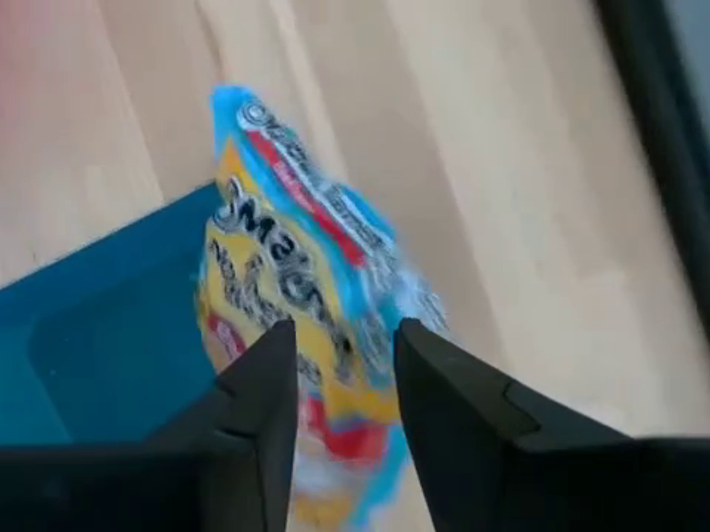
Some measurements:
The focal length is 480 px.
Projected onto the approach axis, the distance from the fingertips to the teal bin at (65, 362) comes to 12.1 cm.
The lateral shift required before the jaws line up with the teal bin at (65, 362) is 13.7 cm left.
